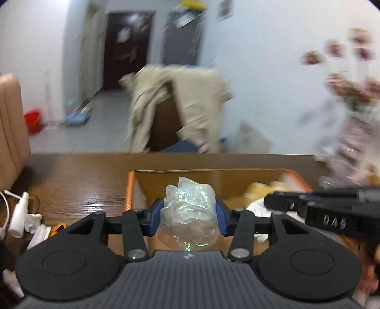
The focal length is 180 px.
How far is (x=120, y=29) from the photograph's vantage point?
3164 millimetres

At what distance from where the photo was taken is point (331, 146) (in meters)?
0.634

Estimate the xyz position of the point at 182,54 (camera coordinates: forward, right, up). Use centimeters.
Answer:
(244.4, -10.0, 162.7)

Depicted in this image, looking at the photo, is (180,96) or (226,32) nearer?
(180,96)

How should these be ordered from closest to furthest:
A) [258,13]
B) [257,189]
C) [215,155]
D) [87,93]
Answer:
[257,189] → [215,155] → [258,13] → [87,93]

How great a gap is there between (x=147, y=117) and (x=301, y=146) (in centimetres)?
83.9

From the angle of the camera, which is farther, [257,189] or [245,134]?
[245,134]

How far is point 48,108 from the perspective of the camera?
1.875m

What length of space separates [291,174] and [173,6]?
4.657 meters

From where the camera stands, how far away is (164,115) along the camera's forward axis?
0.915 meters

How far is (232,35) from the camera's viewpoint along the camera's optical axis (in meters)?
1.459

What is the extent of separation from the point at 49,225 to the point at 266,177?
42.2 centimetres

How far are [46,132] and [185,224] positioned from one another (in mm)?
2734

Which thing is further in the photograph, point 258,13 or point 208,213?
point 258,13

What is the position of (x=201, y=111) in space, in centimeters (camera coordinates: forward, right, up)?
(92.3, 6.1, 24.9)

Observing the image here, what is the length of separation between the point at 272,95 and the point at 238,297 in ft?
4.066

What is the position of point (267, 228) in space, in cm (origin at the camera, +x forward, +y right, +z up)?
(8.9, 4.5, -4.0)

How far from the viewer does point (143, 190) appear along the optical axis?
0.978 feet

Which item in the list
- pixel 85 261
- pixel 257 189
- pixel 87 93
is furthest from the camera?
pixel 87 93

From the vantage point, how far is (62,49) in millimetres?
1530

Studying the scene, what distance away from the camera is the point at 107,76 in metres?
3.716

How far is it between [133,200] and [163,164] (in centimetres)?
19.6

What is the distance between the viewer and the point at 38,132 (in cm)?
184.3
